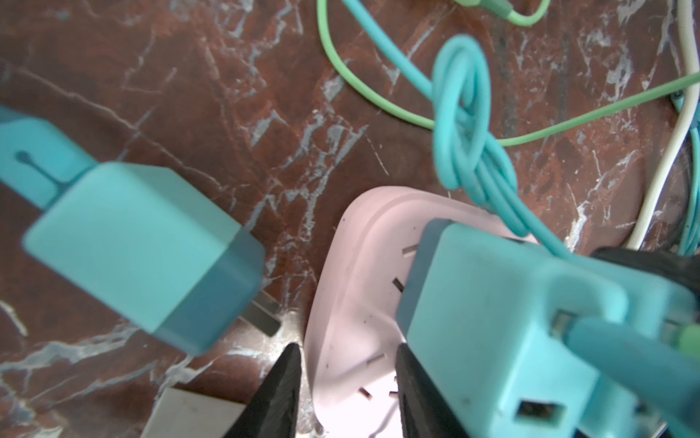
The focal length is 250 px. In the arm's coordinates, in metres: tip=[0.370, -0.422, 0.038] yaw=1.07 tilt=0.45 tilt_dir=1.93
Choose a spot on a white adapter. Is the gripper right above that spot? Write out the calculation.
White adapter: pixel (353, 338)
Spot straight below the gripper: (346, 360)
Offset right in the image ≈ 0.001 m
Offset up in the image ≈ 0.010 m
Image right, in the arm's axes = (cos(yaw), sin(yaw)) = (cos(1.07), sin(1.07)) = (0.480, 0.877)
Image up, in the arm's axes = (-sin(yaw), cos(yaw)) = (-0.877, 0.480)
Move = offset right × image right + offset up × image up = 0.001 × (0.480, 0.877) + 0.010 × (-0.877, 0.480) = (-0.008, 0.006) m
New position = tip + move = (0.370, -0.422) + (-0.008, 0.006) = (0.362, -0.416) m
Length of the move = √((-0.008)² + 0.006²) = 0.010 m
Lined up (within 0.02 m)? 0.010 < 0.02, so yes
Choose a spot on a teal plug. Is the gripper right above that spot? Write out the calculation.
Teal plug: pixel (129, 233)
Spot straight below the gripper: (346, 360)
Offset right in the image ≈ -0.057 m
Offset up in the image ≈ 0.052 m
Image right, in the arm's axes = (cos(yaw), sin(yaw)) = (cos(1.07), sin(1.07)) = (0.480, 0.877)
Image up, in the arm's axes = (-sin(yaw), cos(yaw)) = (-0.877, 0.480)
Move = offset right × image right + offset up × image up = -0.057 × (0.480, 0.877) + 0.052 × (-0.877, 0.480) = (-0.073, -0.025) m
New position = tip + move = (0.370, -0.422) + (-0.073, -0.025) = (0.297, -0.447) m
Length of the move = √((-0.073)² + (-0.025)²) = 0.077 m
Lined up (within 0.02 m)? 0.077 ≥ 0.02, so no
